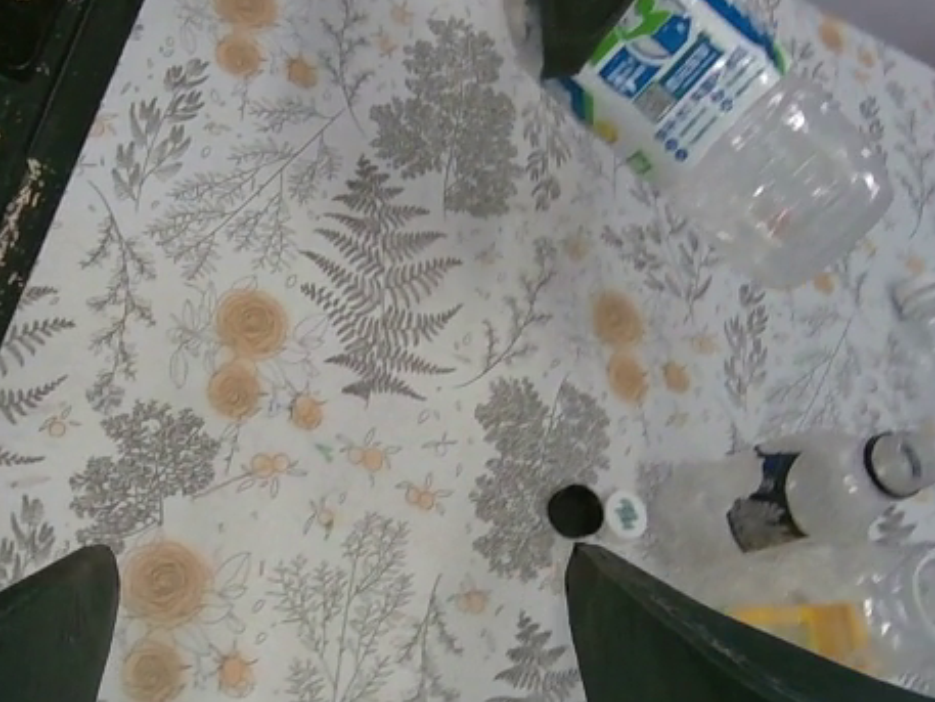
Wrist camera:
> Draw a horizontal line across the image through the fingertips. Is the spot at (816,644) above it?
no
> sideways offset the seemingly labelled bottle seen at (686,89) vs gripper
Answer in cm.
right 12.4 cm
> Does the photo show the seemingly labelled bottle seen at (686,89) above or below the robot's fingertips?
above
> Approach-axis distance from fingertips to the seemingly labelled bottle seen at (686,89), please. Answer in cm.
roughly 21.2 cm
